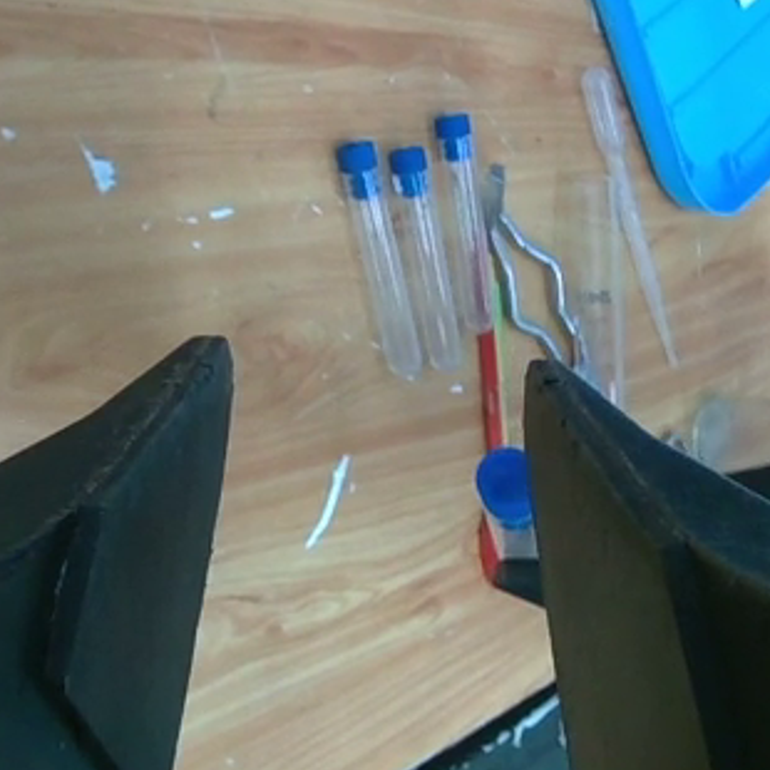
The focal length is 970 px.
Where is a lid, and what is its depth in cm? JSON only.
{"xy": [502, 470], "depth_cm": 18.9}
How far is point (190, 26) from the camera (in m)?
0.295
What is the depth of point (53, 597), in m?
0.072
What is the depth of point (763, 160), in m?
0.522
